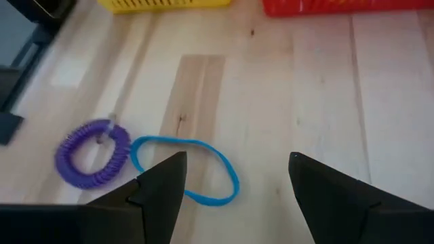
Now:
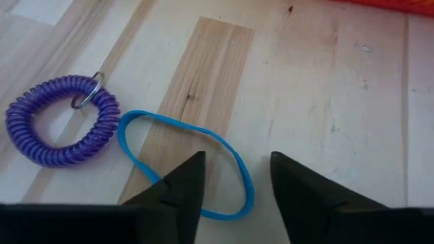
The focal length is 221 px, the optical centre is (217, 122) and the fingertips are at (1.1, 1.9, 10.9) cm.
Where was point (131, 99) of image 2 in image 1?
[138, 128]
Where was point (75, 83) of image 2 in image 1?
[97, 125]
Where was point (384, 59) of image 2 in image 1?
[335, 55]
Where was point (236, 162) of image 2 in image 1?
[223, 161]
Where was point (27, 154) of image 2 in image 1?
[71, 182]
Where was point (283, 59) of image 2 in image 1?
[251, 73]
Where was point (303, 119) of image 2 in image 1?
[272, 118]
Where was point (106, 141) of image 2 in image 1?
[123, 163]
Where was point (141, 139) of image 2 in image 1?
[149, 157]
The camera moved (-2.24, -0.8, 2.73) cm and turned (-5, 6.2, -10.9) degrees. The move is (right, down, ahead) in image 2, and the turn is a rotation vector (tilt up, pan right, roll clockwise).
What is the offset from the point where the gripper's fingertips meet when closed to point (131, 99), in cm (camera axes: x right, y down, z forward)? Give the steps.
Match in image 1: (138, 128)
Lens distortion: small
Without the rotation = (138, 128) rotated by (5, -6.2, 10.9) degrees = (112, 90)
Disparity in x = 112 - 131 = -19 px
Pixels from centre = 112 - 217 = -105 px
Depth = (focal length * move right - pixels from centre * move ahead) / disparity = (221 * (-2.24) - (-105) * 2.73) / (-19) = (-495.04 - (-286.65)) / (-19) = -208.39 / (-19) = 11.0 cm
Right of the camera = (x - centre x) * depth / focal length = (131 - 217) * 11.0 / 221 = -4.3 cm
Down from the camera = (y - centre y) * depth / focal length = (99 - 122) * 11.0 / 221 = -1.1 cm
Offset = (right, down, depth) - fingertips = (-4.3, -1.1, 11.0) - (1.1, 1.9, 10.9) = (-5.4, -3.0, 0.1) cm
Between the fingers? no
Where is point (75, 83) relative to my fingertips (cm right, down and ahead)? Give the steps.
Match in image 1: (97, 125)
Lens distortion: small
Without the rotation = (97, 125) rotated by (5, -6.2, 10.9) degrees = (67, 78)
Disparity in x = 67 - 75 = -8 px, too small to triangulate
Estimated depth ~ 10.6 cm
Right of the camera = (x - centre x) * depth / focal length = (75 - 217) * 10.6 / 221 = -6.8 cm
Down from the camera = (y - centre y) * depth / focal length = (83 - 122) * 10.6 / 221 = -1.9 cm
Offset = (right, down, depth) - fingertips = (-6.8, -1.9, 10.6) - (1.1, 1.9, 10.9) = (-7.9, -3.8, -0.3) cm
Between the fingers? no
